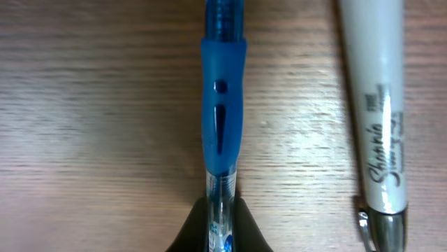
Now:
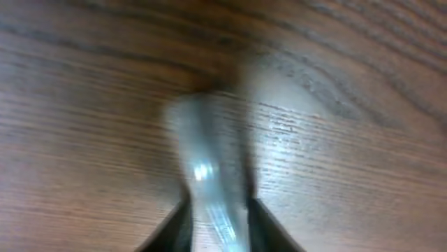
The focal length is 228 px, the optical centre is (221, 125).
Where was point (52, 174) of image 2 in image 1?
[149, 125]
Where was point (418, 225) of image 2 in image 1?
out of view
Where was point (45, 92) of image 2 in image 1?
[129, 12]
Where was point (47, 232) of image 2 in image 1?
[153, 199]
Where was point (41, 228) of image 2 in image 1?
[147, 195]
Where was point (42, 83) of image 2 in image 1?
[124, 0]
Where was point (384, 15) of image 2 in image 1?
out of view
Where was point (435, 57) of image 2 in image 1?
out of view
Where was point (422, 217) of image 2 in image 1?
out of view
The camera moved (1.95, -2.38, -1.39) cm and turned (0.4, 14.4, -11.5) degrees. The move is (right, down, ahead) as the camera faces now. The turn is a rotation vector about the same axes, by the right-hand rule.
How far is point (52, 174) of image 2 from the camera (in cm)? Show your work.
Same point in image 1: (149, 125)
Lens distortion: small
Without the rotation = (149, 125) rotated by (-0.4, -14.4, 11.5) degrees = (81, 104)
Disparity in y = 104 − 174 = -70 px
Pixels from centre = 104 − 125 = -21 px
Depth = (focal length × move down − pixels from centre × move ahead) ÷ disparity = (228 × (-2.38) − (-21) × (-1.39)) ÷ (-70) = (-542.64 − 29.19) ÷ (-70) = -571.83 ÷ (-70) = 8.2 cm
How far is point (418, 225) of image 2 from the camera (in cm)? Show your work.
Same point in image 1: out of view, so can't triangulate
Depth by eye ≈ 11.7 cm
